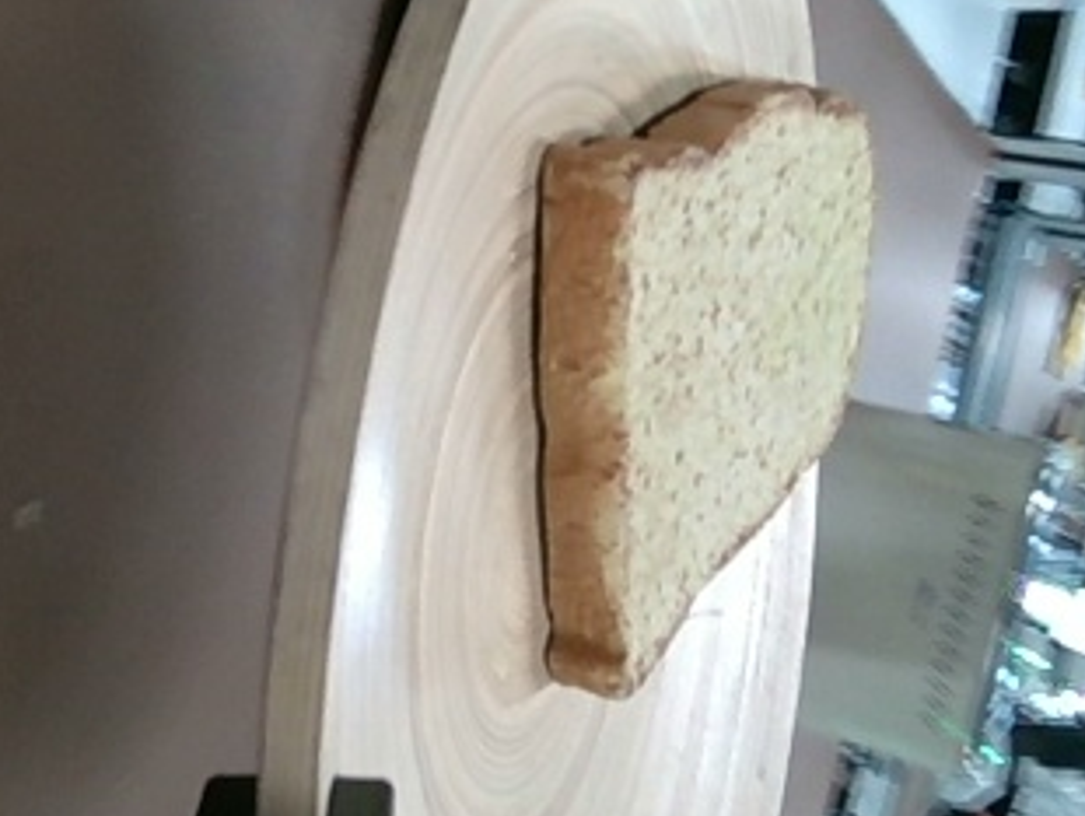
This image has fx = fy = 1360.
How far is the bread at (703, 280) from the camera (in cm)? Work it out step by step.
Physical size ≈ 10.1 cm
Edge pixels: (703, 89), (703, 590)
Apparent size = 590 - 89 = 501 px
Distance from the camera = focal length × physical size / apparent size = 1360 × 10.1 / 501 = 27.4 cm
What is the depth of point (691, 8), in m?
0.257
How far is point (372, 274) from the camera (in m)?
0.149
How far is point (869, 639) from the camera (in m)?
0.957
